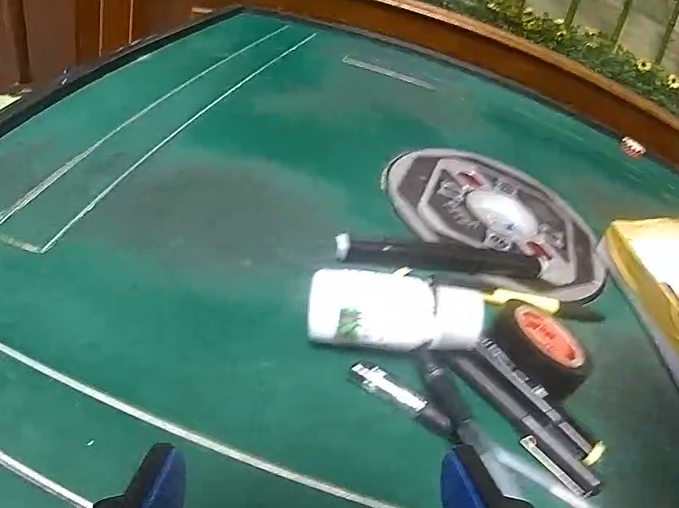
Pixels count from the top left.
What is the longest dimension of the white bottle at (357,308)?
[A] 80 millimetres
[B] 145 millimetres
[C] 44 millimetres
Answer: A
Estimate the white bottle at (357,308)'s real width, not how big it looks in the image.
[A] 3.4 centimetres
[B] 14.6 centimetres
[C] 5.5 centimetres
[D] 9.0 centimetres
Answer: A
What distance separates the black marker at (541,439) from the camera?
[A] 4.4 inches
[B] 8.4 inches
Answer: B
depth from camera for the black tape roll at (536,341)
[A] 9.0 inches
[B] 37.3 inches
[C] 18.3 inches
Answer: A
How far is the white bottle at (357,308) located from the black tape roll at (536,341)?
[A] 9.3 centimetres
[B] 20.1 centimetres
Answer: A
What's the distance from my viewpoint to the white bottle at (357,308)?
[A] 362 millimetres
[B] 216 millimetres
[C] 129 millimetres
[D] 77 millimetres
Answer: B
